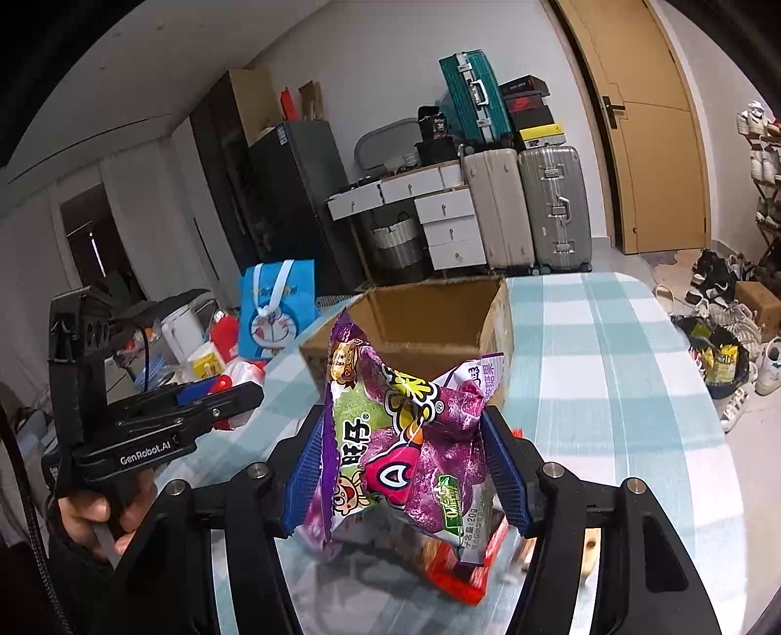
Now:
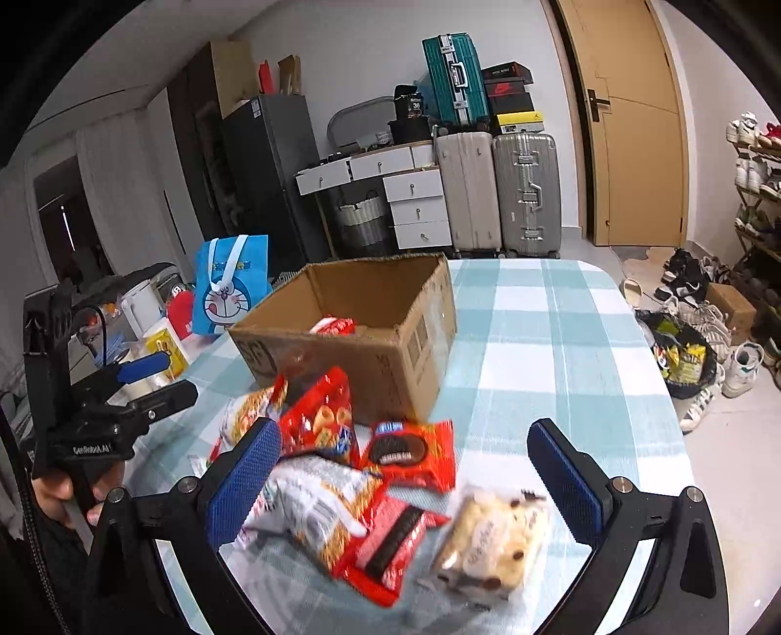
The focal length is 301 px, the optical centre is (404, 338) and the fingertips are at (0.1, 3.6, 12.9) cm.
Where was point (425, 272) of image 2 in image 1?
[489, 293]
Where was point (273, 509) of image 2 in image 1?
[364, 521]
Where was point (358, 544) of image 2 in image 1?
[446, 549]
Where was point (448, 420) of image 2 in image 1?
[517, 427]
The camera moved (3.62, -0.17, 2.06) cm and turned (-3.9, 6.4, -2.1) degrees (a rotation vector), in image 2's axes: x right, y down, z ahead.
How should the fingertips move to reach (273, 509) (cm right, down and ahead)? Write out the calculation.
Match in image 1: (364, 521)
Lens distortion: too large to triangulate
Depth by eye ~ 16.7 cm
Right of the camera ~ -9.0 cm
Down from the camera ~ 11.7 cm
Offset = (right, down, depth) - fingertips = (-9.0, 11.7, 16.7) - (0.1, 3.6, 12.9) = (-9.1, 8.1, 3.8) cm
Between the fingers? no
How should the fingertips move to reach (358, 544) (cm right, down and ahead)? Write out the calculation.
Match in image 1: (446, 549)
Lens distortion: too large to triangulate
Depth by eye ~ 16.6 cm
Right of the camera ~ -3.1 cm
Down from the camera ~ 13.8 cm
Offset = (right, down, depth) - fingertips = (-3.1, 13.8, 16.6) - (0.1, 3.6, 12.9) = (-3.2, 10.2, 3.7) cm
Between the fingers? no
